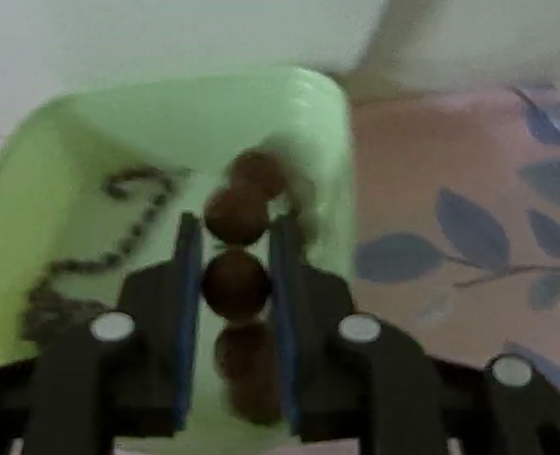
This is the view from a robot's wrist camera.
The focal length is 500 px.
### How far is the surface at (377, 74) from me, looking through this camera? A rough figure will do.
Close to 9 inches.

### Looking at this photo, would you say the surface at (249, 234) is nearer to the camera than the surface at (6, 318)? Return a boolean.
true

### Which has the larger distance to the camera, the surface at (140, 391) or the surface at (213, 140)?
Farther: the surface at (213, 140)

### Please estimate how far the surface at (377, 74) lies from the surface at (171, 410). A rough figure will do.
Somewhere around 8 inches.

